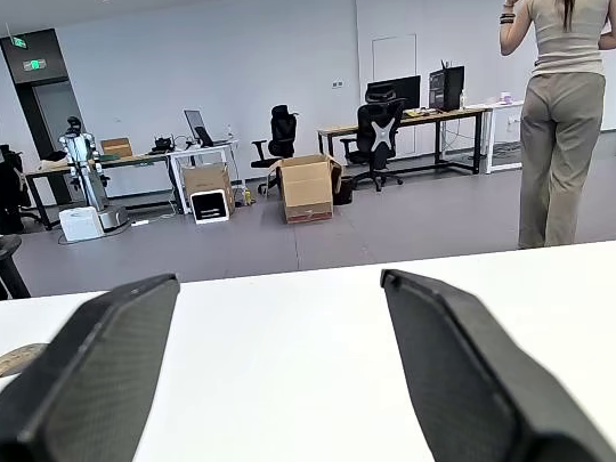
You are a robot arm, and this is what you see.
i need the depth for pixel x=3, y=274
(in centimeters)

89.6 cm.

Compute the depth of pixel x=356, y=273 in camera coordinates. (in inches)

15.7 in.

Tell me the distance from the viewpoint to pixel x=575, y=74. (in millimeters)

1344 mm.

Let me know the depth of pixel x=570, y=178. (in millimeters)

1456 mm.

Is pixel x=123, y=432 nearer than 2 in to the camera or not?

No.

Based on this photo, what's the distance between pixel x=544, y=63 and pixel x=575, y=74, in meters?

0.122 m.

